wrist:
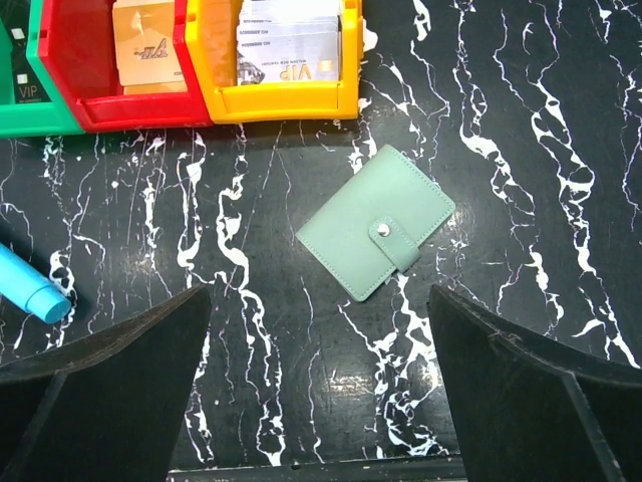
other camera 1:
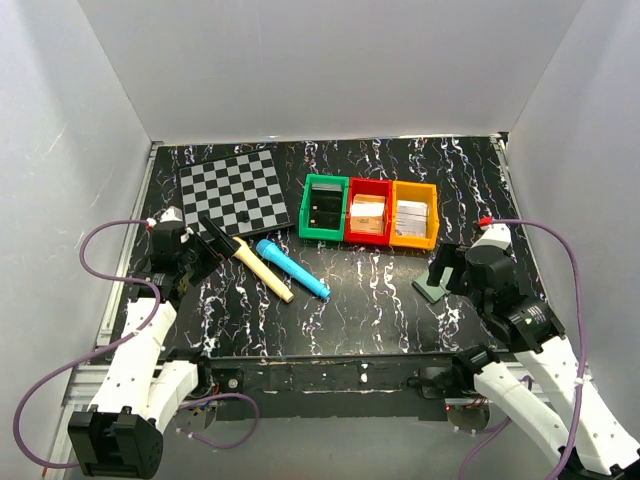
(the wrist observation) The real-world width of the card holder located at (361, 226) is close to 4 inches.
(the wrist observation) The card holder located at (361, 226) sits 12 inches from the camera.
